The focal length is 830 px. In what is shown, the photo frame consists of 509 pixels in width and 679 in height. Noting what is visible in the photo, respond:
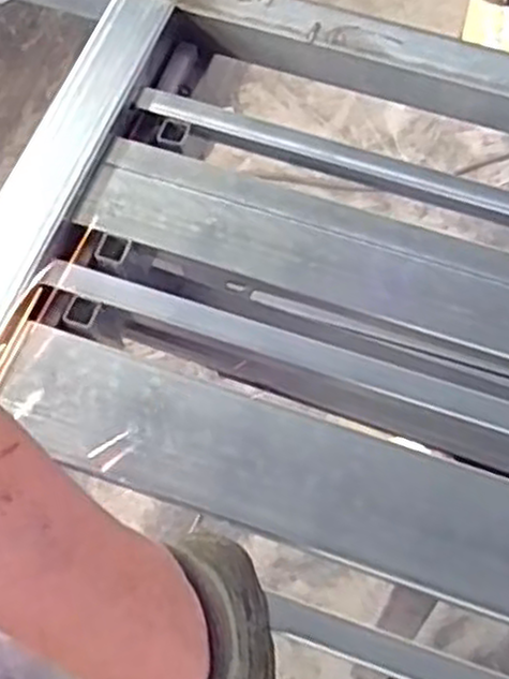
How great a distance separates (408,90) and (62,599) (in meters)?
0.475

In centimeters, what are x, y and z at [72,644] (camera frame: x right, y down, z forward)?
(-6.8, 11.3, 32.8)

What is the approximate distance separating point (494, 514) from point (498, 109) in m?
0.309

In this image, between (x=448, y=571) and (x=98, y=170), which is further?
(x=98, y=170)

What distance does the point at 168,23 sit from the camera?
2.205 feet

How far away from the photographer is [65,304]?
1.889ft

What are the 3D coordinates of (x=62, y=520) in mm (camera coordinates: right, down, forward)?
(-71, 66, 321)

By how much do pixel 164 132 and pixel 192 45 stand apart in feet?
0.350

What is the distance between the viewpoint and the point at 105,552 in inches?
13.23

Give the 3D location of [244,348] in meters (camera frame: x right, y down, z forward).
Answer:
(-0.006, 0.004, 0.562)

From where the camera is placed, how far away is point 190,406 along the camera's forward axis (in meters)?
0.535

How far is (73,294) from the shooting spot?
0.574 meters

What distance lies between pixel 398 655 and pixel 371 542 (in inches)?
2.44

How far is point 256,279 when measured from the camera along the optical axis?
1.881ft

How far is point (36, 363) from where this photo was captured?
55.5cm

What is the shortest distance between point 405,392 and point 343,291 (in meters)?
0.080

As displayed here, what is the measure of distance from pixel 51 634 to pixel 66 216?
342mm

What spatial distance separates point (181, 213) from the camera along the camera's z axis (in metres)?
0.593

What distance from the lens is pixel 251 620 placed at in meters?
0.426
